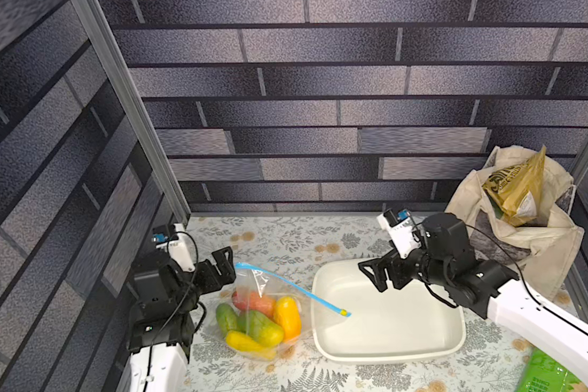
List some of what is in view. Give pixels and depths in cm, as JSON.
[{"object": "gold foil snack packet", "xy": [512, 190], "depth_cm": 94.8}]
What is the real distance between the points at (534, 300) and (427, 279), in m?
0.194
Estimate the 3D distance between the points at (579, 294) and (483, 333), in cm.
34.7
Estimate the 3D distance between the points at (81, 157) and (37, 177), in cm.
13.2
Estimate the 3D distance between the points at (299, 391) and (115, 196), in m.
0.634
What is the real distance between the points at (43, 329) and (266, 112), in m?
0.676
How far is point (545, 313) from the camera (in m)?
0.519
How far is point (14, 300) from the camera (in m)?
0.640
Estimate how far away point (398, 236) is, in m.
0.697
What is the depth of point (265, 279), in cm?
78.6
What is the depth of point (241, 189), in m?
1.204
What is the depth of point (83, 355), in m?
0.807
